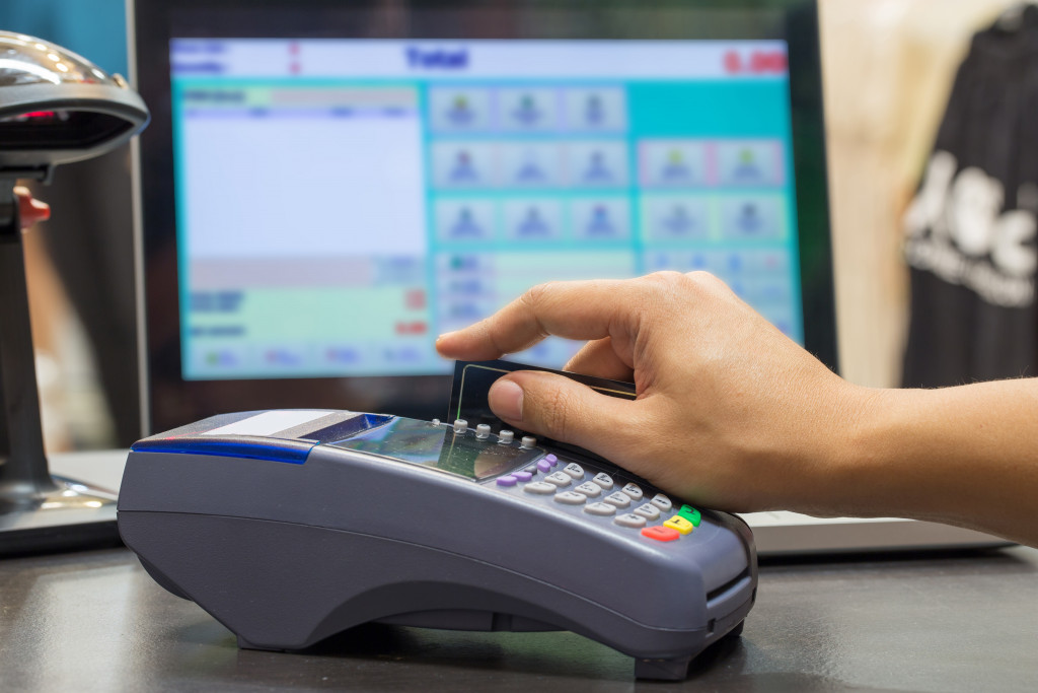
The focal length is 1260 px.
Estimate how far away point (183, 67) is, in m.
0.65
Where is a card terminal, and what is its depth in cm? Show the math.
Location: (425, 534)
Endpoints: (124, 498), (751, 575)
Apparent size = sqrt((751 - 124)^2 + (575 - 498)^2) = 632 px
Actual size: about 18.6 cm
Depth = focal length * actual size / apparent size = 1260 * 18.6 / 632 = 37.1 cm
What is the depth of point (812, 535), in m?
0.49
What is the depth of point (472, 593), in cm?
36.5
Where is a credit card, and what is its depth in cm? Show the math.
Location: (490, 373)
Endpoints: (450, 392), (636, 396)
Apparent size = sqrt((636 - 450)^2 + (396 - 392)^2) = 186 px
Actual size: about 6.5 cm
Depth = focal length * actual size / apparent size = 1260 * 6.5 / 186 = 44.0 cm
